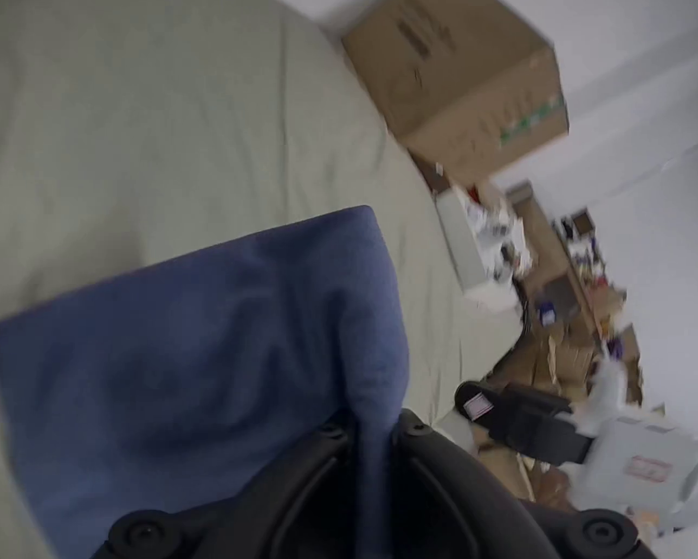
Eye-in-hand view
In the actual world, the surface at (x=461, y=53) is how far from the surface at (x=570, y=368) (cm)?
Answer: approx. 141.9 centimeters
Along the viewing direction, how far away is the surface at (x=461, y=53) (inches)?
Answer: approx. 24.6 inches
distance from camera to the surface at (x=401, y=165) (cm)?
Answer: approx. 71.3 centimeters
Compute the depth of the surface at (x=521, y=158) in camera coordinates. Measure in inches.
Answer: approx. 39.6 inches
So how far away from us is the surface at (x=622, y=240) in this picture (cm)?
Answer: approx. 213.3 centimeters
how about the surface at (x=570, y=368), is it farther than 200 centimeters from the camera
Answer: nope
